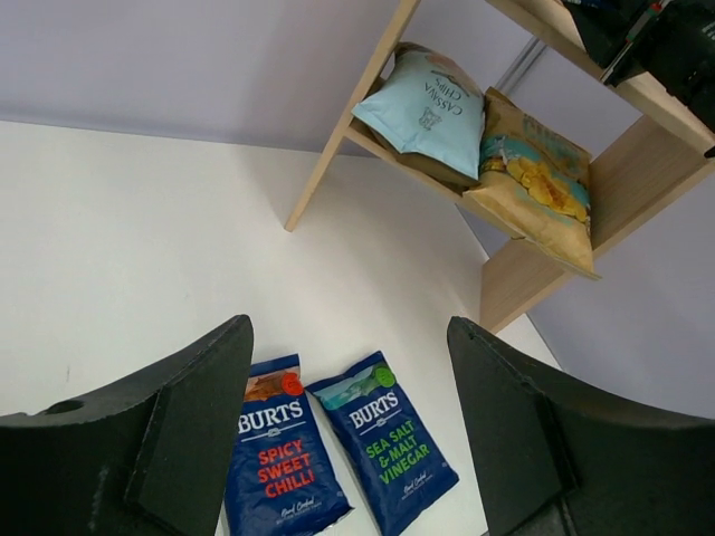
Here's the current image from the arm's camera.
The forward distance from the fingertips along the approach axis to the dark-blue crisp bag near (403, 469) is 74 mm.
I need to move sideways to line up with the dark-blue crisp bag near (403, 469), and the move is 55 mm right.
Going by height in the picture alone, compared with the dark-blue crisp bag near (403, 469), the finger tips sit higher.
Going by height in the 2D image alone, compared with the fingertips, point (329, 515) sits lower.
